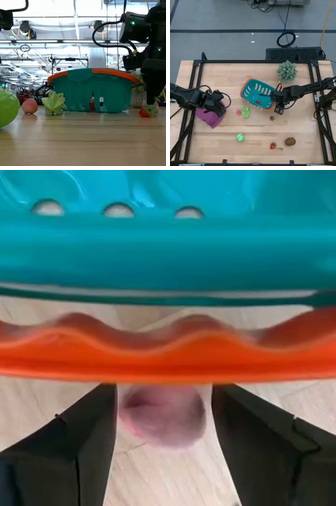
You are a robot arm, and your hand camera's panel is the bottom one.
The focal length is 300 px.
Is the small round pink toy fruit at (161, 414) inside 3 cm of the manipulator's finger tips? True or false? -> True.
